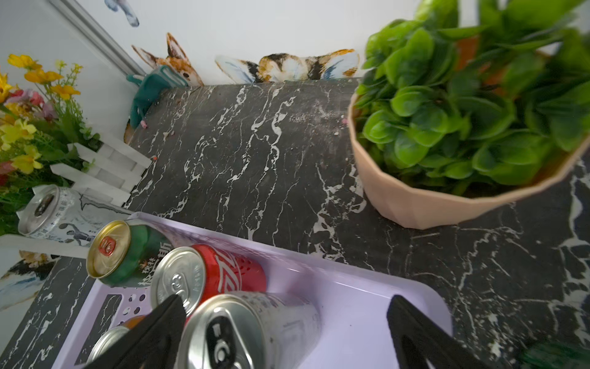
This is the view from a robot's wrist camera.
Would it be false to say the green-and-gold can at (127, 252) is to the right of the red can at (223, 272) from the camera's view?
yes
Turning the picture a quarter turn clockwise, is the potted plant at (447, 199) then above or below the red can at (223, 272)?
below
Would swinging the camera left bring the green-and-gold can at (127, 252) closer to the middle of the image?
yes
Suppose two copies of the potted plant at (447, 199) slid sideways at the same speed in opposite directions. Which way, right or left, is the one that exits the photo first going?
right
